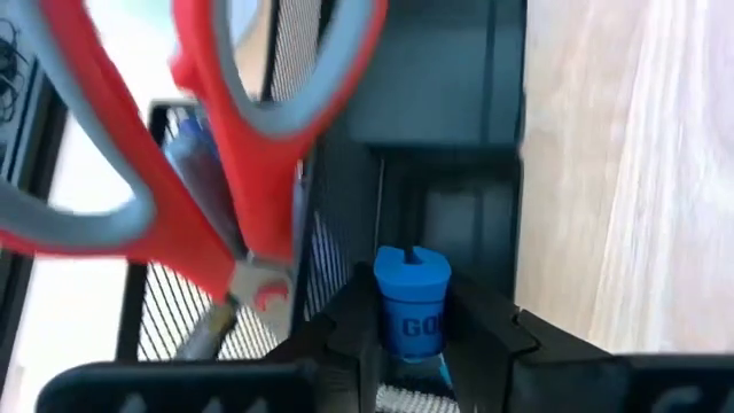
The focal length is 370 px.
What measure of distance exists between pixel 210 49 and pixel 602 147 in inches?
6.23

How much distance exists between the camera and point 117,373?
3.5 centimetres

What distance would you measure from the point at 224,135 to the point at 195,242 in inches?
1.22

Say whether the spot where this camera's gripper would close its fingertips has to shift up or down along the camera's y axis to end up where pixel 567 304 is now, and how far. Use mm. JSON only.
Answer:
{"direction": "down", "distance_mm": 21}

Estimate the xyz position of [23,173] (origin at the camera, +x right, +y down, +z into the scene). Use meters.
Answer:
(-0.238, -0.025, 0.252)

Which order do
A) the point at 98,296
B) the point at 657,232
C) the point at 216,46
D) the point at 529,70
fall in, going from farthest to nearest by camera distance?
the point at 98,296
the point at 529,70
the point at 657,232
the point at 216,46

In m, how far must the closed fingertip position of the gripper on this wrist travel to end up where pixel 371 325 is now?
0.040

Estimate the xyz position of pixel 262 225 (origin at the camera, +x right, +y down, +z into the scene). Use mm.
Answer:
(-29, 4, 100)

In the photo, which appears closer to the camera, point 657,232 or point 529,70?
point 657,232

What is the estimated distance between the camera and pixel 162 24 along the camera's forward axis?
0.247 meters

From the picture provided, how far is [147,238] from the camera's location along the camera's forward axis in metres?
0.084

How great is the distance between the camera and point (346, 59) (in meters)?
0.081

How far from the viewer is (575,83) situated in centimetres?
16.4

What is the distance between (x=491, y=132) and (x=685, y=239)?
3.46 inches

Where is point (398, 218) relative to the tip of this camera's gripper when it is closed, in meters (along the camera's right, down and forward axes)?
(0.004, -0.015, 0.070)

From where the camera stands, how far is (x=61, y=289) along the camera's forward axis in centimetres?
25.1

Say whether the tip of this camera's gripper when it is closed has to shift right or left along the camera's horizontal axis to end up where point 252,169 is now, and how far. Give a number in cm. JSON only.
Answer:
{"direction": "left", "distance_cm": 3.8}

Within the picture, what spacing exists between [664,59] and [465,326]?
15.6cm

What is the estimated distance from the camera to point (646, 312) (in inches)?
5.82

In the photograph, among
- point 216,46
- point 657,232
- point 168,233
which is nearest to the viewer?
point 216,46

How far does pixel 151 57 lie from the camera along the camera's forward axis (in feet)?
0.806

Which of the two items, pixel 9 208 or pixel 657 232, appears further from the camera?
pixel 657 232

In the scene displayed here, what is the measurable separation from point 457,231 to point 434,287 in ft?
0.306

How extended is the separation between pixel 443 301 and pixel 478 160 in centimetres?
10.4

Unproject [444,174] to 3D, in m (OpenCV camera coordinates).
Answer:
(0.035, -0.017, 0.177)

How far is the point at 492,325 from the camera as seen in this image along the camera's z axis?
0.221 feet

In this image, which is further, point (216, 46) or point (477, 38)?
point (477, 38)
